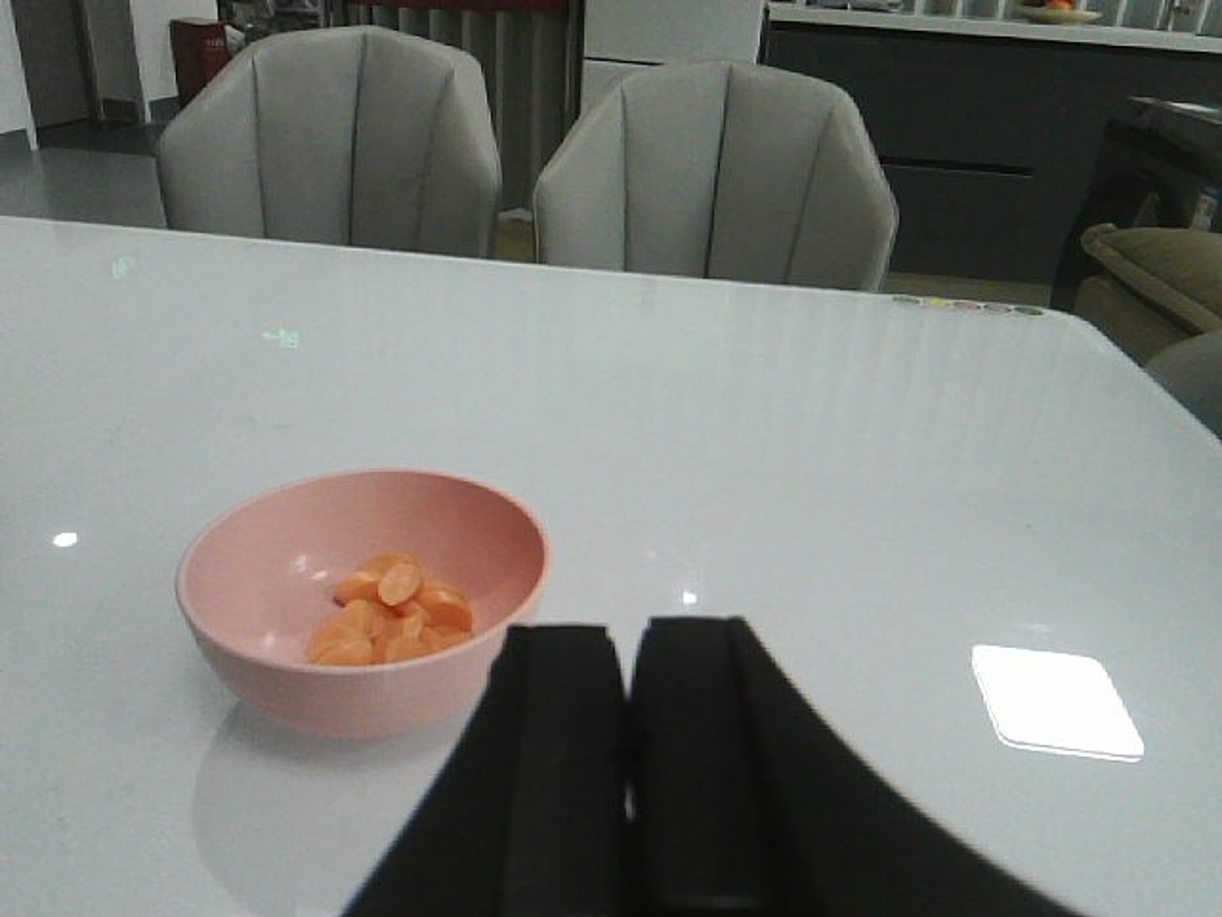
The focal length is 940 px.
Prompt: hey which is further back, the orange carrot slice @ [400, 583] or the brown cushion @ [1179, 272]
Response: The brown cushion.

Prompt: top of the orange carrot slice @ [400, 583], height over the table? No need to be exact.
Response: 33 mm.

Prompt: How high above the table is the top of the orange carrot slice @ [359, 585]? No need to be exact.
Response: 26 mm.

